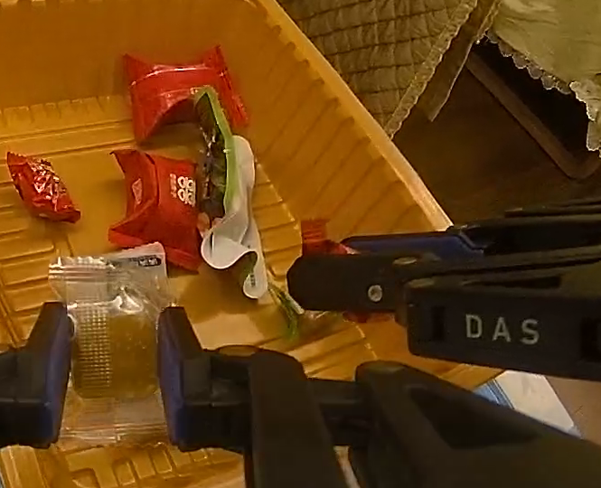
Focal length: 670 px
closest to cam between the surface at 221,379 and the surface at 268,284?
The surface at 221,379 is closer.
the surface at 214,3 further from lens than the surface at 24,368
yep
depth from camera for the surface at 141,295
14.6 centimetres from the camera.
How far back from the lens is the surface at 596,4?
160.8 centimetres or so.
How far away does the surface at 416,89 sit from the point where this was shot?
I'd say 84.5 centimetres.
